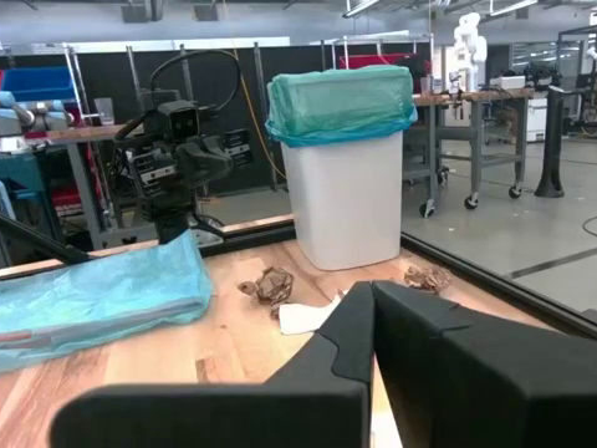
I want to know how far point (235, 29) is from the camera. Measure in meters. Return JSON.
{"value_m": 4.93}
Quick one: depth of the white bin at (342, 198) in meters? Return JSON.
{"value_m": 0.57}
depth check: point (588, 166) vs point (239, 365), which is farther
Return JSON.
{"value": "point (588, 166)"}
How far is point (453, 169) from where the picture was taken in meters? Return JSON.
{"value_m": 4.58}
